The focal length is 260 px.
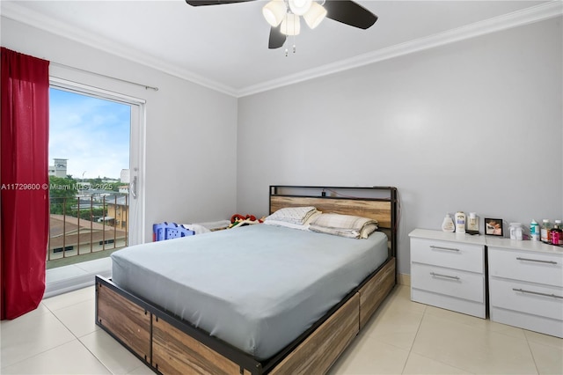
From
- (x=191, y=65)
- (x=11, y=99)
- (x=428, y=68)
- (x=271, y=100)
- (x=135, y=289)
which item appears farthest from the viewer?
(x=271, y=100)

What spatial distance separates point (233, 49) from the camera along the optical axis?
3.04 m

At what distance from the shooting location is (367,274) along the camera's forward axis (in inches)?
86.0

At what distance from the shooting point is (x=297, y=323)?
1.33 metres

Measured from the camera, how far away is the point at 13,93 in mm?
2260

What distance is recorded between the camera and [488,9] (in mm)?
2295

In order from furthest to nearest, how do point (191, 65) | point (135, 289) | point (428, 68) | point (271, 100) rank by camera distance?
point (271, 100) > point (191, 65) > point (428, 68) > point (135, 289)

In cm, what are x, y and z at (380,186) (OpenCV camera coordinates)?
(116, -2, 308)

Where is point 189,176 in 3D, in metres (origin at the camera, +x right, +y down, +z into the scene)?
(-1.32, -0.16, 3.77)

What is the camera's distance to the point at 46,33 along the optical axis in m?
2.49

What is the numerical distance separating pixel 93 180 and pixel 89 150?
340mm

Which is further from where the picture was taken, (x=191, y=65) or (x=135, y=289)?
(x=191, y=65)

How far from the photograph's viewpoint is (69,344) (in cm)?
184

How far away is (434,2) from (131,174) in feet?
11.8

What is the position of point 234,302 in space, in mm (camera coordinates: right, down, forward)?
(-226, 550, 1256)

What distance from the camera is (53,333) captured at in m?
1.98

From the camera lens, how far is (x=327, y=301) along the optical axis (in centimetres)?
158

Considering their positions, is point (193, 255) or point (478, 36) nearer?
point (193, 255)

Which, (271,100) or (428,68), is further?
(271,100)

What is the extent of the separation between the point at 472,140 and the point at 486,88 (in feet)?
1.64

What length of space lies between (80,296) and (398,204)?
3.46m

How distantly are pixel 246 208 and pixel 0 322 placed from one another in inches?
115

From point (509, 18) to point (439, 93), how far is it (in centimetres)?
78
